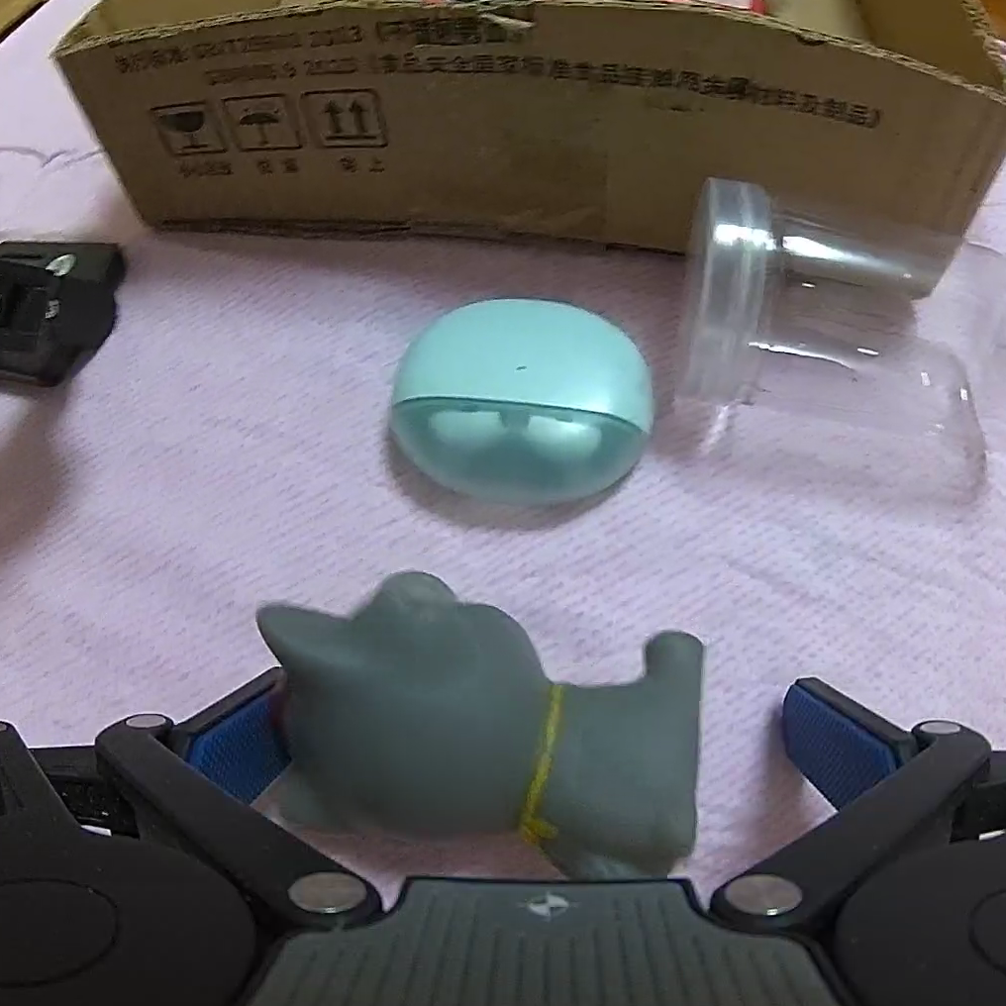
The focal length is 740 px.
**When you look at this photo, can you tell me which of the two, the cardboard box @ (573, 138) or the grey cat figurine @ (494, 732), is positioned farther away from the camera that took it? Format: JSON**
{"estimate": "cardboard box"}

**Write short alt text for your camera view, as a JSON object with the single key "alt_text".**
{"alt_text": "A gripper open around a grey animal figurine on a pale pink cloth, with a teal rounded case, a clear jar and a cardboard box beyond it."}

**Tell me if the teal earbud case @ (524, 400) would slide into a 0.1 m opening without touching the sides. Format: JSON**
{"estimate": true}

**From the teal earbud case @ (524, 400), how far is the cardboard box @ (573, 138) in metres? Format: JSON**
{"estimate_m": 0.067}

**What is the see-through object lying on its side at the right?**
It is an empty clear jar with a lid.

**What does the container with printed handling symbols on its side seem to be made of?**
Brown corrugated cardboard

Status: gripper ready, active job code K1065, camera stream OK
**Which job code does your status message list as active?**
K1065

